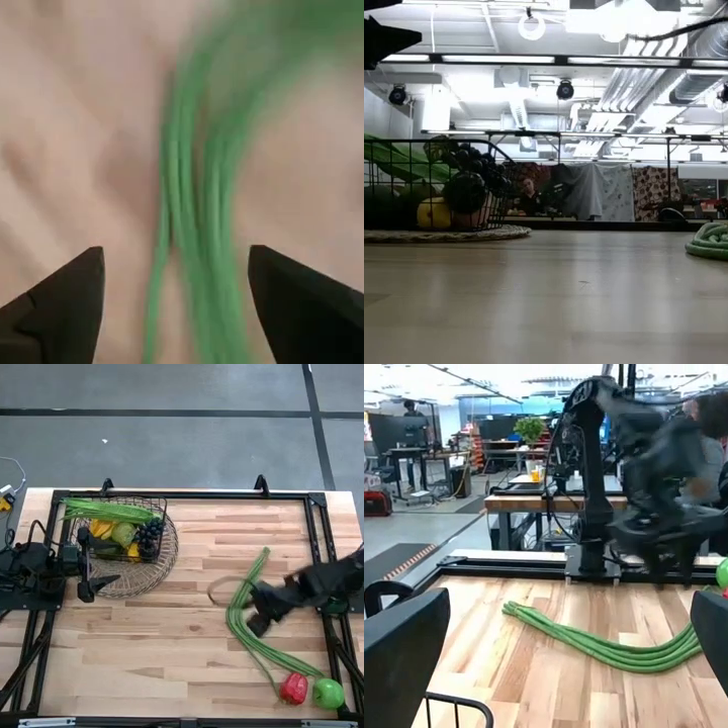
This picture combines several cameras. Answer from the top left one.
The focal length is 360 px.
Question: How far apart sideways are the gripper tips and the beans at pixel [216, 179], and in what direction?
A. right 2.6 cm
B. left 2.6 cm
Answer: A

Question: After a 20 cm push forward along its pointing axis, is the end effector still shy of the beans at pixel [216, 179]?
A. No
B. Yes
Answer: A

